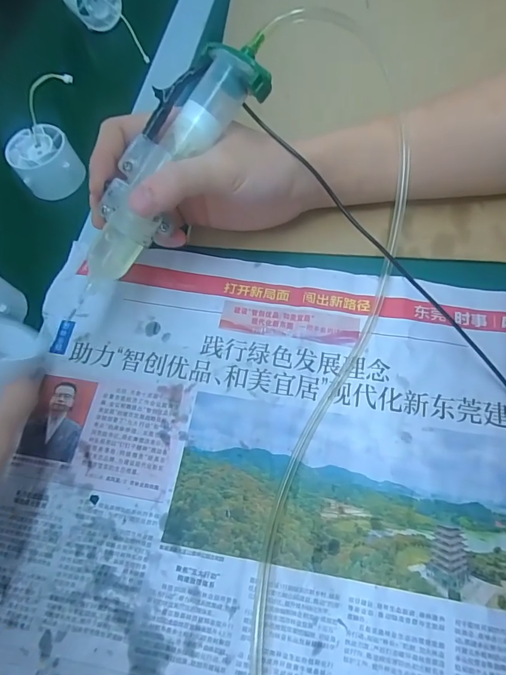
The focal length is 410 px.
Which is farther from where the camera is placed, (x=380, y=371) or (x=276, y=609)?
(x=380, y=371)

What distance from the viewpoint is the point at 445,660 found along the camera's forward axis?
209 mm

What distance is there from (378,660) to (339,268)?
9.61 inches

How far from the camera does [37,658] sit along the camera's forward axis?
0.23 metres

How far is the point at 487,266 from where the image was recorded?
0.996 ft

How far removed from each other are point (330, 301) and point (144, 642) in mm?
237

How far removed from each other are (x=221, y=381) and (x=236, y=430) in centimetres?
3.6

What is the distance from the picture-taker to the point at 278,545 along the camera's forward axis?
24.0 cm

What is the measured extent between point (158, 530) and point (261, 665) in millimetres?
91

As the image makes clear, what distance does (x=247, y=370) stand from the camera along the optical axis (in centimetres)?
28.5

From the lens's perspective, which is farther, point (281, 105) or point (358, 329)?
point (281, 105)

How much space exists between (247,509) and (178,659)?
0.08m

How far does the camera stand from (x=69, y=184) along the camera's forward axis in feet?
1.21

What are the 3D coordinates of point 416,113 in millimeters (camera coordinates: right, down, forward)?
(115, -158, 292)

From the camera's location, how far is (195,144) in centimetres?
25.0

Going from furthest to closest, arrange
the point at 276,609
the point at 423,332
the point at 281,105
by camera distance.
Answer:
the point at 281,105, the point at 423,332, the point at 276,609

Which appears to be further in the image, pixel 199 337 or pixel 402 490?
pixel 199 337

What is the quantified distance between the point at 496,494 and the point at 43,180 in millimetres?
409

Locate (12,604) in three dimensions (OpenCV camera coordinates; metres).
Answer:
(-0.138, 0.153, 0.239)

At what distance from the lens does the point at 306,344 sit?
28.8 cm

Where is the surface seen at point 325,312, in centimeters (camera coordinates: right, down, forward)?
(5.3, -1.8, 29.8)

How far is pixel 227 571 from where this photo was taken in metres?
0.24

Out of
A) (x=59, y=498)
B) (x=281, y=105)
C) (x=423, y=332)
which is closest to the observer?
(x=59, y=498)
